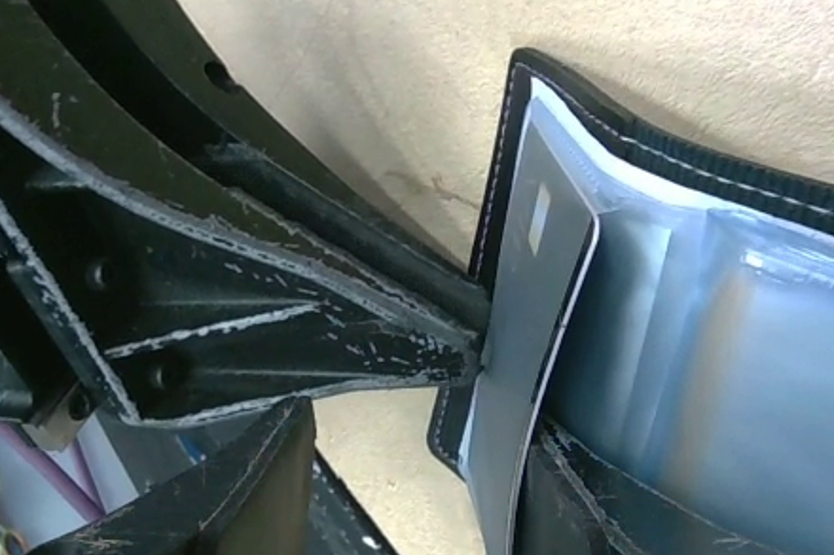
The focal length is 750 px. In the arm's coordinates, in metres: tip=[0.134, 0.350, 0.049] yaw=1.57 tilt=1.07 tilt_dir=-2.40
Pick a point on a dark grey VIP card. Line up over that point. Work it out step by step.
Dark grey VIP card: pixel (548, 245)
Going straight down, the gripper lands at: (521, 385)
Offset right in the picture ≈ 0.026 m
Offset up in the picture ≈ 0.034 m
Picture right, in the arm's axes = (cos(yaw), sin(yaw)) = (cos(1.57), sin(1.57)) = (0.001, 1.000)
Picture up, in the arm's axes = (-sin(yaw), cos(yaw)) = (-1.000, 0.001)
Move = offset right × picture right + offset up × picture up = 0.026 × (0.001, 1.000) + 0.034 × (-1.000, 0.001) = (-0.034, 0.026) m
Target = tip + move = (0.134, 0.350) + (-0.034, 0.026) = (0.100, 0.376) m
Distance to move = √((-0.034)² + 0.026²) = 0.043 m
Already lined up (within 0.02 m)? 0.043 ≥ 0.02, so no
